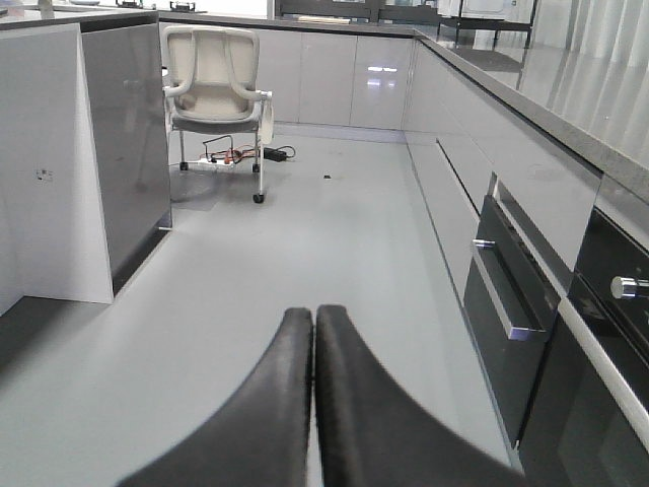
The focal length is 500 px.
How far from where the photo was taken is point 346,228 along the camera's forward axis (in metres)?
2.323

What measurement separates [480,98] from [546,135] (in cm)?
57.7

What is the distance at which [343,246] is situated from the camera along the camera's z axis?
7.113 feet

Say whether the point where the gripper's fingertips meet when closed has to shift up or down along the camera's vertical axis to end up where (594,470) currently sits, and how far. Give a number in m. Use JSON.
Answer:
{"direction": "down", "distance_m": 0.340}

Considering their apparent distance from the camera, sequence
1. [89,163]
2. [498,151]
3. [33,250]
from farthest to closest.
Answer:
[33,250] → [89,163] → [498,151]

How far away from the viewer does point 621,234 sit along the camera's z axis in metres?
0.713

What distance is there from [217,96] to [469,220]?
1352 mm

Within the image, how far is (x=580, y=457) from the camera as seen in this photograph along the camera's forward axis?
0.794 m

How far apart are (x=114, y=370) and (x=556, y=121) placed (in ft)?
4.130

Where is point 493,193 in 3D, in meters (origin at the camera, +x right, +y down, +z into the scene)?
(0.490, -0.077, 1.357)

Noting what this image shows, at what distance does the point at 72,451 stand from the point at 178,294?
2.188ft

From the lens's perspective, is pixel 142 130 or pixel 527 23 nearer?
pixel 142 130

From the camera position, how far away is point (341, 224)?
236.8cm

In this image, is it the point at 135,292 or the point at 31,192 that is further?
the point at 135,292

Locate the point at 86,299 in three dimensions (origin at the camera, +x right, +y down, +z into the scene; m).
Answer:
(-0.763, 0.265, 1.704)

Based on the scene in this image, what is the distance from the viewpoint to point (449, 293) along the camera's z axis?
73.08 inches

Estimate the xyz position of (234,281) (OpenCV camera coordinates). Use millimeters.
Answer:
(-288, 223, 1856)

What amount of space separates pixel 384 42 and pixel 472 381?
2625mm

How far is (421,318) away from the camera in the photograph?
1705 mm

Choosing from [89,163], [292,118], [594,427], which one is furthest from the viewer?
[292,118]

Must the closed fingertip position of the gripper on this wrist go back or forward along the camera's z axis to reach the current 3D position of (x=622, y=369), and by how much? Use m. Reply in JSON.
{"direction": "forward", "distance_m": 0.559}

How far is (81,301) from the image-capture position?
169.0cm

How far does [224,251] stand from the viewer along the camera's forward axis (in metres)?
2.074

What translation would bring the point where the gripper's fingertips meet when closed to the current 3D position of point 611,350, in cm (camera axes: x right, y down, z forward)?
(42.2, 15.2, 58.9)

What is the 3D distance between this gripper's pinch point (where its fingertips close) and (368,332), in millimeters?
1545

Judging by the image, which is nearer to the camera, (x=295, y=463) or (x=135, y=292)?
(x=295, y=463)

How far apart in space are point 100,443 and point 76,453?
0.053 meters
